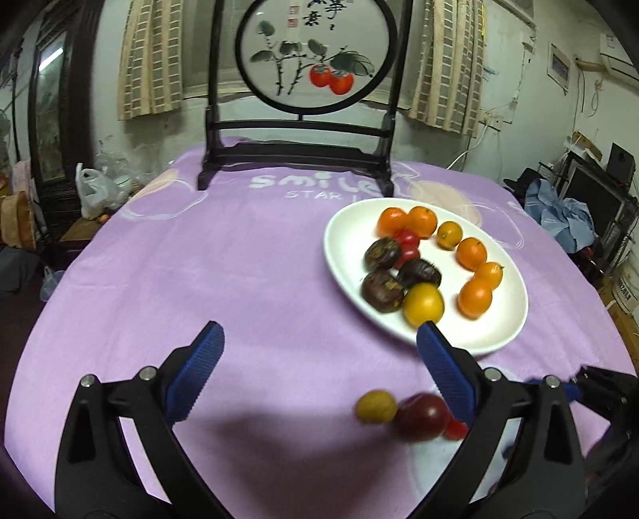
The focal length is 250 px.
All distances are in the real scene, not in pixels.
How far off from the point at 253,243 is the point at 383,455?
249mm

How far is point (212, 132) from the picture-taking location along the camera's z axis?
1.291 feet

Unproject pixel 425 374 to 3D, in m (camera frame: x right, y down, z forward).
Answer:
(0.089, 0.101, 0.174)

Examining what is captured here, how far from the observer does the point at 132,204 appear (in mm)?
307

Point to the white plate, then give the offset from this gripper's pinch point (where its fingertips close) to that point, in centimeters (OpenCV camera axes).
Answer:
(505, 331), offset (18.1, 4.1, 4.8)

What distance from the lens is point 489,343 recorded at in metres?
0.173

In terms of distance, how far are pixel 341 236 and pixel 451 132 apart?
107.7 centimetres

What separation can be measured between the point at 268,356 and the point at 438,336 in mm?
131

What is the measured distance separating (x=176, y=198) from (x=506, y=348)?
19.40 inches

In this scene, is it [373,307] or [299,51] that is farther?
[299,51]

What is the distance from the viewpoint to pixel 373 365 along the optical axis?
0.180 meters

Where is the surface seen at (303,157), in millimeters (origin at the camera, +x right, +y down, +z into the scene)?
(-31, -186, 450)

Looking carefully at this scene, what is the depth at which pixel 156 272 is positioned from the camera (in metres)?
0.220

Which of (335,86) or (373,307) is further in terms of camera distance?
(335,86)

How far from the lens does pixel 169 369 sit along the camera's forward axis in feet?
0.222

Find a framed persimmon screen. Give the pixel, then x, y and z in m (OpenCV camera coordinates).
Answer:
(314, 56), at (-0.009, -0.340, 0.323)

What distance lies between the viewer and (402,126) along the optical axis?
0.964 metres

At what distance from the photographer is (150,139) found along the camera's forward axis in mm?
897

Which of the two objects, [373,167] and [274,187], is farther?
[373,167]
